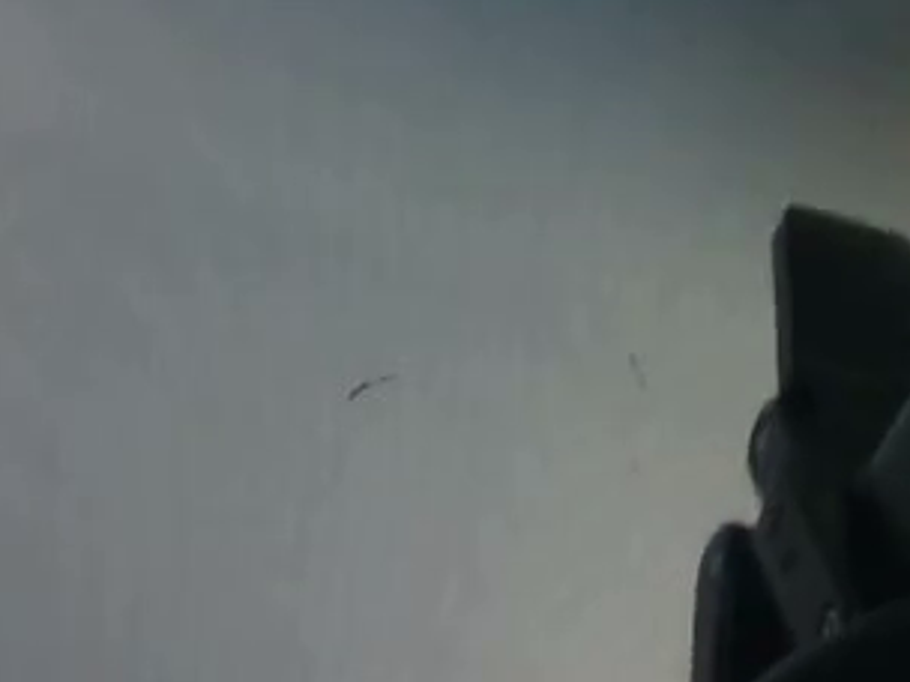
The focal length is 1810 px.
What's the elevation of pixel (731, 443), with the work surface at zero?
0.0 inches
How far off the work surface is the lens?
21.0 inches
